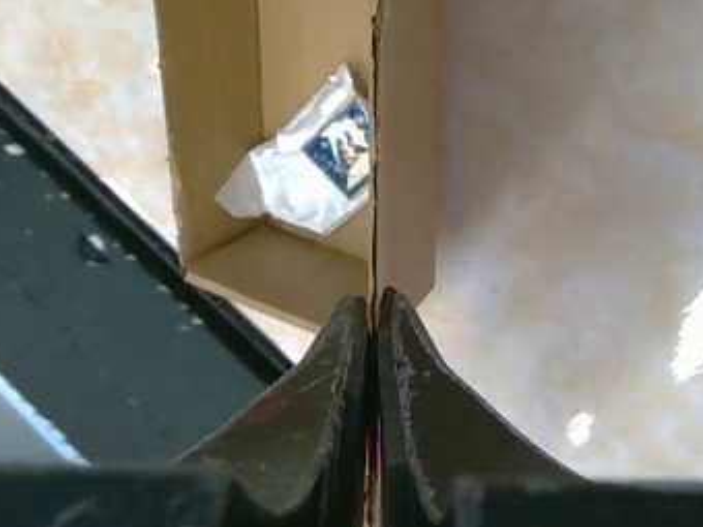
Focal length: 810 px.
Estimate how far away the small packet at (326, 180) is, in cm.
33.4
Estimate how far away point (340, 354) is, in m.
0.110
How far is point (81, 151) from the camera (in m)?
0.404
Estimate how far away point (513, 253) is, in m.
0.338
